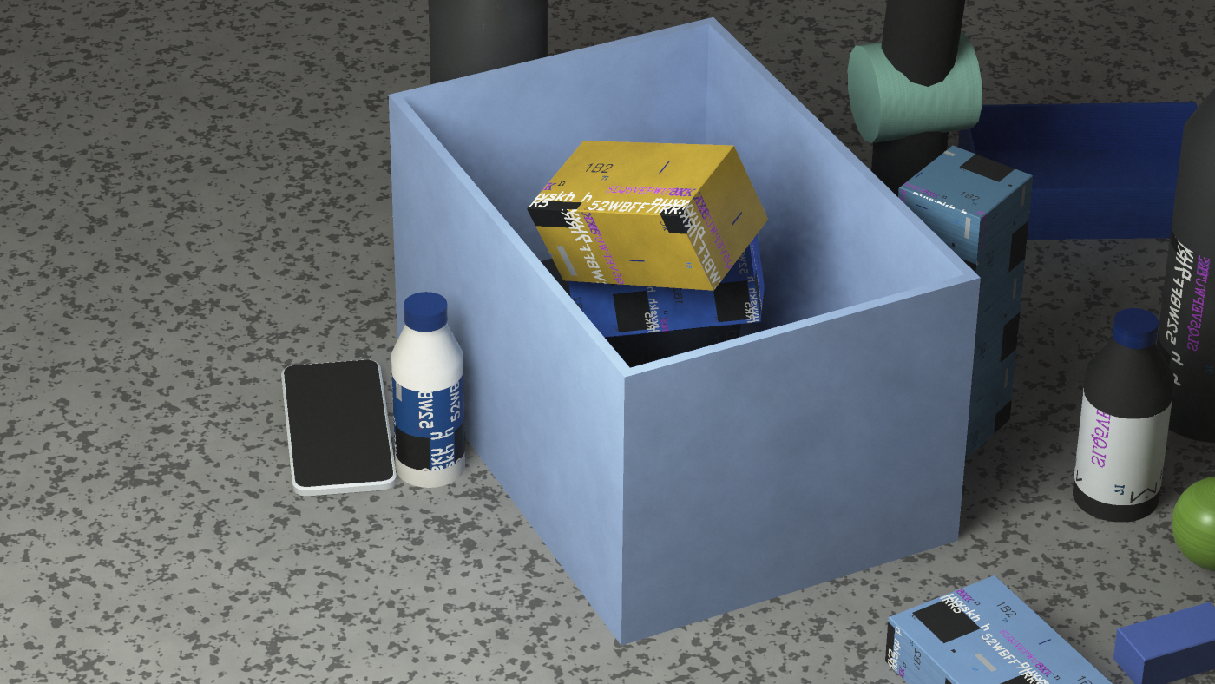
Q1. How far away does the tray located at x=1089, y=164 sit from the point where this was shot, in meters? A rough figure will do. Leave out the unit.
A1. 2.7

Q2. which one closer to camera, the point at x=1028, y=288 or the box located at x=648, y=213?
A2. box located at x=648, y=213

Q3. how far the tray located at x=1089, y=164 from the point at x=1028, y=288
Report lengths in meters. A rough figure will do. Leave out the unit.
A3. 0.2

Q4. Please give distance of the box located at x=648, y=213 from the bottle located at x=428, y=395. Report lengths in meters. A rough figure will do. Leave out the unit.
A4. 0.2

Q5. Can you measure the point at x=41, y=141 to the point at x=663, y=131, in meters? A rough figure will do. Leave out the unit.
A5. 0.6

Q6. From where this photo was taken, how far away is the bottle located at x=428, y=395, in meters? A rough figure will do. Leave out the unit.
A6. 2.3

